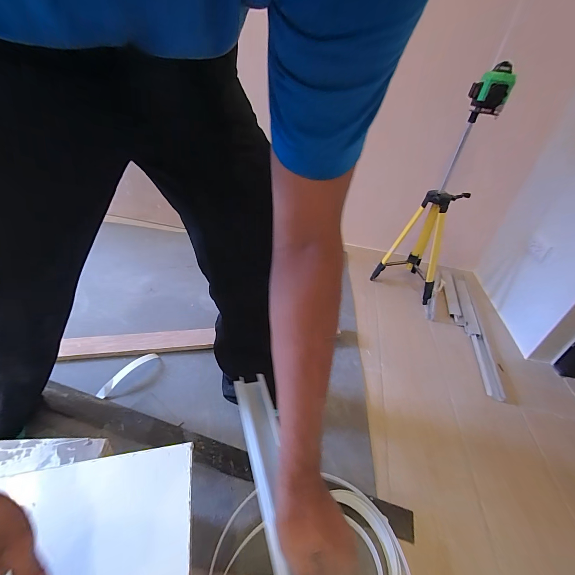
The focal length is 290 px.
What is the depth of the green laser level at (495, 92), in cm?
87.5
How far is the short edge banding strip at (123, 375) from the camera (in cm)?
81.1
